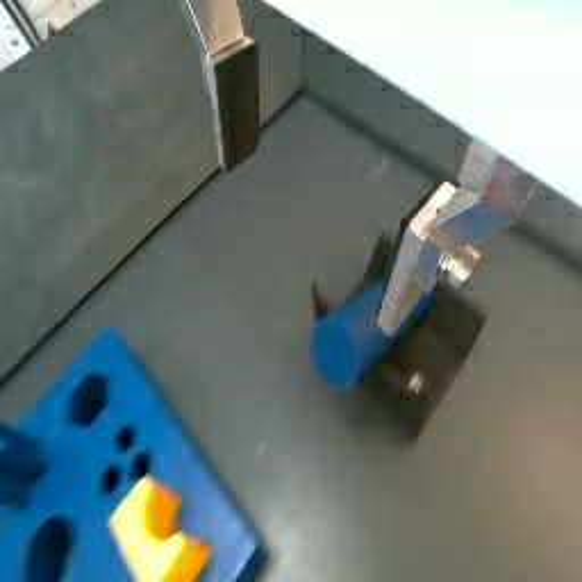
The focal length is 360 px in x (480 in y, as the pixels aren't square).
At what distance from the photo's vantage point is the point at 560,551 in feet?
0.89

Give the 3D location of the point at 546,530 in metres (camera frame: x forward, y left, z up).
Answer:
(0.277, -0.206, -0.140)

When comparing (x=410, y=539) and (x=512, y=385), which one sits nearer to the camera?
(x=410, y=539)

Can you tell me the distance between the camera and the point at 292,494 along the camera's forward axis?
319mm

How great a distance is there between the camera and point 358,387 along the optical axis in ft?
1.15

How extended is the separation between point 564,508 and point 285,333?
265 mm

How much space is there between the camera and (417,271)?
0.11 m

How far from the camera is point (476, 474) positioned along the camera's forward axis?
30.1cm

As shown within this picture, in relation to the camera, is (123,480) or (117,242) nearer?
(123,480)

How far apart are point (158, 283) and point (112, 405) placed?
149 millimetres

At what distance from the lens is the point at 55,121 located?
0.43 meters

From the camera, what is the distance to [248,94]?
133 millimetres

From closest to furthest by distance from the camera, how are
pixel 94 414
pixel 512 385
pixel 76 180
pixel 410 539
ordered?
pixel 410 539, pixel 512 385, pixel 94 414, pixel 76 180

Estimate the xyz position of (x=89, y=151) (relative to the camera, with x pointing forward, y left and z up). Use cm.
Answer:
(44.4, 24.5, 13.5)

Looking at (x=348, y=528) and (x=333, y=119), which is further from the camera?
(x=333, y=119)

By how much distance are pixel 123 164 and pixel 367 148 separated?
0.33 metres

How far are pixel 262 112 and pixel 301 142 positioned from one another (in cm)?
7.0

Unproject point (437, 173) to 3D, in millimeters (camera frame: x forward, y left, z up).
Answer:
(442, -191, 112)

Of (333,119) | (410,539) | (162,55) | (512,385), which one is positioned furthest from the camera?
(333,119)

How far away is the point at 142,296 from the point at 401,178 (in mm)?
348

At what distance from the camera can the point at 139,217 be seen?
0.47 m

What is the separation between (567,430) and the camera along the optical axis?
30.3 centimetres

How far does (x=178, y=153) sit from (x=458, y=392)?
0.41m
